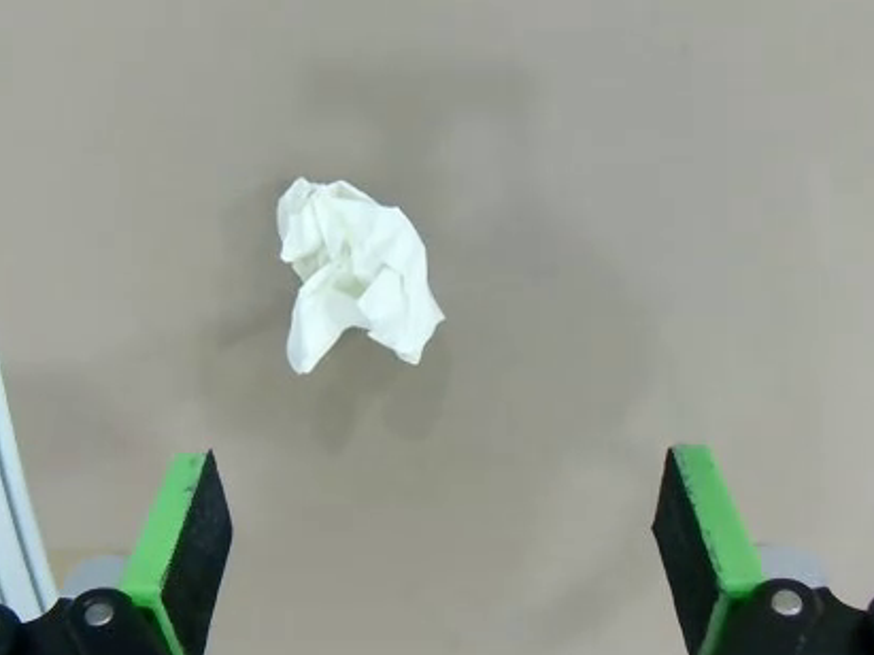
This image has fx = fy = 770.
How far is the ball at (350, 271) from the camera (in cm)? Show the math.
Actual size ≈ 4.3 cm
Edges: (298, 276), (427, 266)
Apparent size = √((427 − 298)² + (276 − 266)²) = 129 px
Depth = focal length × actual size / apparent size = 770 × 4.3 / 129 = 25.7 cm
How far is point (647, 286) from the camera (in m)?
0.27
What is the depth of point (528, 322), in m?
0.27
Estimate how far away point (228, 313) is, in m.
0.26
